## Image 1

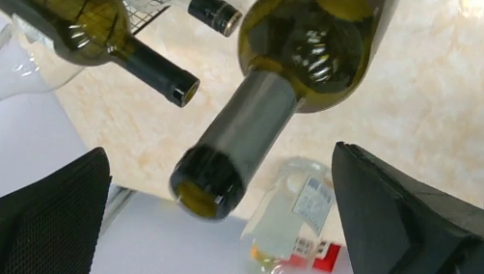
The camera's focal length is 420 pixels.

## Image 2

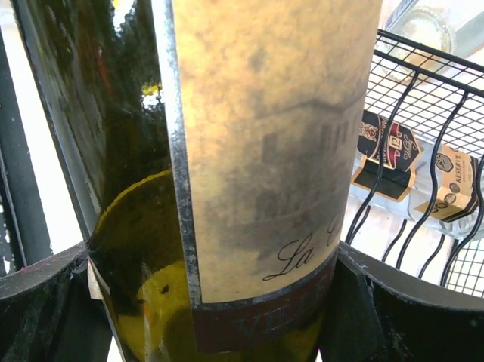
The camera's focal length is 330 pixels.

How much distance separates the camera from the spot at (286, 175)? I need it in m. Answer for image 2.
The spot at (286, 175) sits about 0.061 meters away.
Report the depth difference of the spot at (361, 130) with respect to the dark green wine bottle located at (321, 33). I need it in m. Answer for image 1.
Just about 0.286 meters.
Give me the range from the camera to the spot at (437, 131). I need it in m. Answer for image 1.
Roughly 0.442 meters.
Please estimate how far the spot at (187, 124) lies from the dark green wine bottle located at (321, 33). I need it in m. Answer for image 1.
They're about 0.455 meters apart.
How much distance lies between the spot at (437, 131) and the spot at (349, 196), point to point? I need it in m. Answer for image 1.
Looks like 0.351 meters.
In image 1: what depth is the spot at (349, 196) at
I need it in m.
About 0.135 meters.
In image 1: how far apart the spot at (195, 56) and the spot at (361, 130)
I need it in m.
That's roughly 0.226 meters.
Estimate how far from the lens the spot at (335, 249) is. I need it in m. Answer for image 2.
I'd say 0.084 meters.
